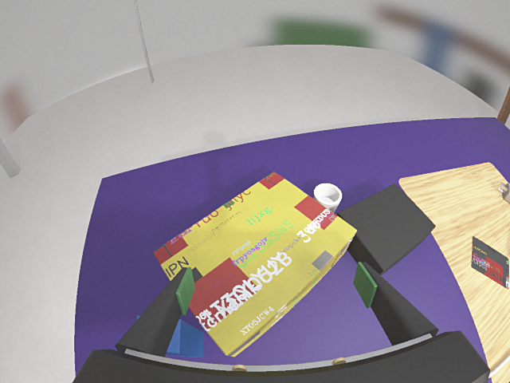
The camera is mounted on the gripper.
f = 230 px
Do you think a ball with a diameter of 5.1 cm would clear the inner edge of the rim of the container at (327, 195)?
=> No
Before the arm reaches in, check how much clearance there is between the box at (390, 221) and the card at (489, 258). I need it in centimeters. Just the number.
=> 8.2
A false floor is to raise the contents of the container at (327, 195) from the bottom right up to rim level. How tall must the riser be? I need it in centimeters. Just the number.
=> 1.9
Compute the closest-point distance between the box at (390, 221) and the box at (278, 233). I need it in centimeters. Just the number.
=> 0.5
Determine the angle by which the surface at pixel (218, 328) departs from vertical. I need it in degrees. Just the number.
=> 90
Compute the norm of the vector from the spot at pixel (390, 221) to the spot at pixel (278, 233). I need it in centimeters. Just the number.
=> 11.9
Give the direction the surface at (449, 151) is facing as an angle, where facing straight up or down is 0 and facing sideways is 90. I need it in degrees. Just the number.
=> 0
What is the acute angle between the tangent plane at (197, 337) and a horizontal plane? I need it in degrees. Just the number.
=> 90
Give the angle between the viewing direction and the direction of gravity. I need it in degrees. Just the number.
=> 43
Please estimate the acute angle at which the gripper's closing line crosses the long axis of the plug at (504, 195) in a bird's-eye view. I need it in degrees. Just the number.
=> 41
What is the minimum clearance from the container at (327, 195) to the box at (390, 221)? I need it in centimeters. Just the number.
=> 1.4
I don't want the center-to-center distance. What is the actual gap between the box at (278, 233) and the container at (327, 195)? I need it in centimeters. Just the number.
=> 1.8
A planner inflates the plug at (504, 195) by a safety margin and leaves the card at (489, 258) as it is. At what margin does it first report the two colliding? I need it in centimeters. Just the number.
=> 13.9
